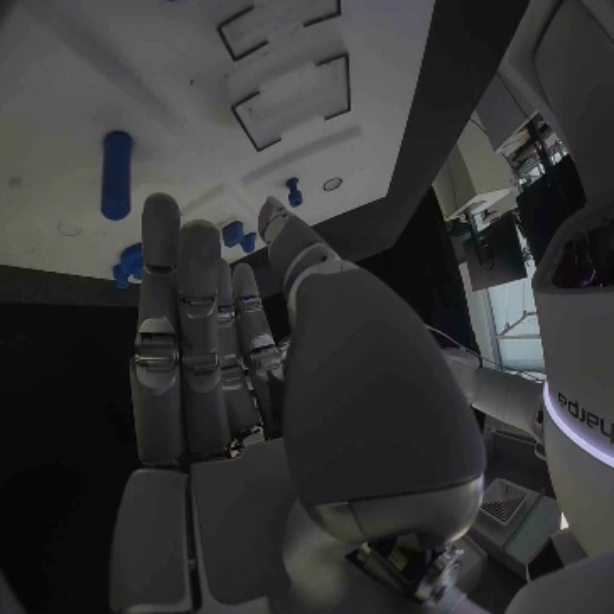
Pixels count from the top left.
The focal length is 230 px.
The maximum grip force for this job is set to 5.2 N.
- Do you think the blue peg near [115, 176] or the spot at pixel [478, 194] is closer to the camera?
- The blue peg near [115, 176].
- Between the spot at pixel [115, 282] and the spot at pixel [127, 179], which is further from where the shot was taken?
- The spot at pixel [115, 282].
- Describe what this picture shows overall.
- A grey robotic hand with jointed fingers reaches up the middle of a dim view, with a pale surface carrying several blue pieces and dark bracket-shaped outlines beyond it. On the right is part of a white robot body with a glowing ring and some lettering, and equipment and a bright area can be seen behind it.
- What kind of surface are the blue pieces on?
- A pale, flat surface with dark edges
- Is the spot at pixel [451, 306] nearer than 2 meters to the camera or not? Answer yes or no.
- Yes.
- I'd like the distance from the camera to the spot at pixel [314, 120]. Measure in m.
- 0.128 meters.
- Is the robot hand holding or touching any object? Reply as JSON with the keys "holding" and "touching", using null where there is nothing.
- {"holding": null, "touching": null}
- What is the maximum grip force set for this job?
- 5.2 N
